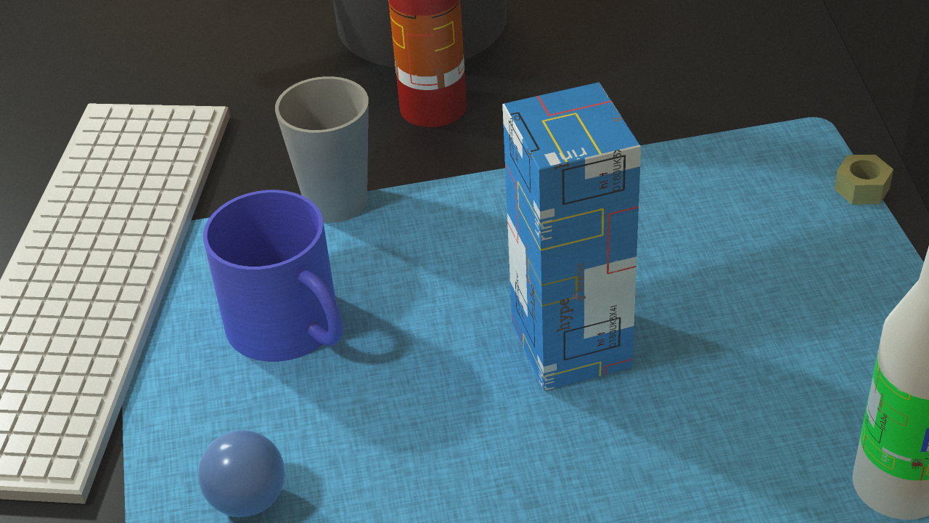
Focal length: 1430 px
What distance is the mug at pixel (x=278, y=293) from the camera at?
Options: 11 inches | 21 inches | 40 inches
40 inches
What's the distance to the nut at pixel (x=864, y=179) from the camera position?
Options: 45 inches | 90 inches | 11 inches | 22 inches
45 inches
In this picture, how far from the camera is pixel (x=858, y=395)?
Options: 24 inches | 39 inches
39 inches
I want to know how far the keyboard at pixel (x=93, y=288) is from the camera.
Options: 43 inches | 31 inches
43 inches
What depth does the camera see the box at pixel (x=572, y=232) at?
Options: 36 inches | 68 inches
36 inches
